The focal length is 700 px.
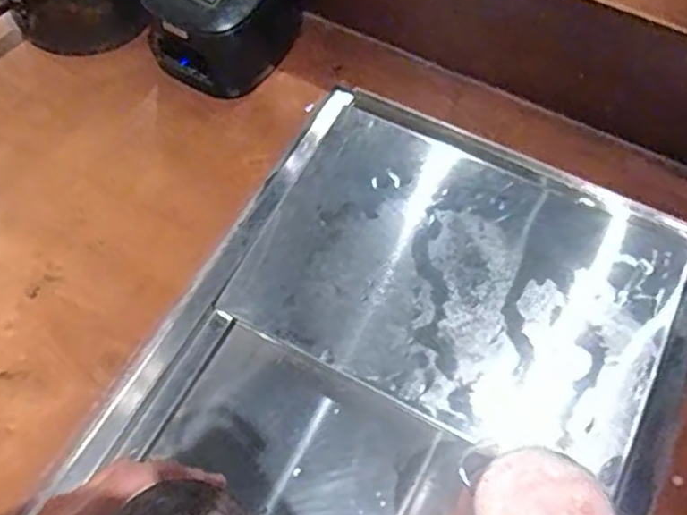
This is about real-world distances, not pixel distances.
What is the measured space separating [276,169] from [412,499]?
0.34 metres

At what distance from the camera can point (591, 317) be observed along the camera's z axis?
659 mm

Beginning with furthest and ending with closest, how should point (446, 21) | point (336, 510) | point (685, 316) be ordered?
1. point (446, 21)
2. point (685, 316)
3. point (336, 510)

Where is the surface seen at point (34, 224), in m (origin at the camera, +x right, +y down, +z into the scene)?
(-0.315, -0.033, 0.690)

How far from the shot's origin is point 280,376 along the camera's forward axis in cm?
64.2

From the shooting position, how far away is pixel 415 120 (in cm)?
75.2

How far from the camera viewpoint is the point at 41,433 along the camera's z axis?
23.26 inches

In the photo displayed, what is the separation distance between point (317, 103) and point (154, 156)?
190 mm

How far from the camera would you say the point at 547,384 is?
0.63 m

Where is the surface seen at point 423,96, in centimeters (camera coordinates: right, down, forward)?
(9.0, -18.3, 79.2)

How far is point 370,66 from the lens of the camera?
2.610 ft

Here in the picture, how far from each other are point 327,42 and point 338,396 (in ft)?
1.32

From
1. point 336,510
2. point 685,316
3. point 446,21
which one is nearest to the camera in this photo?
point 336,510

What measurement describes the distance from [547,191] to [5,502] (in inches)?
22.41

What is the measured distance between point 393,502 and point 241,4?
1.620 feet

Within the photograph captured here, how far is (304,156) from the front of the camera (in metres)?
0.73

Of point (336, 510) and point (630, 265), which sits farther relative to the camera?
point (630, 265)

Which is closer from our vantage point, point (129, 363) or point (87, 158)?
point (129, 363)

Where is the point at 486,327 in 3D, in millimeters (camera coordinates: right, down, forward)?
(130, 64, 654)

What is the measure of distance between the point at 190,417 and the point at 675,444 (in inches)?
16.46

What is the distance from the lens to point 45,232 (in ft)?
2.24

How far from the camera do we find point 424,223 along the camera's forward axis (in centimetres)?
68.5
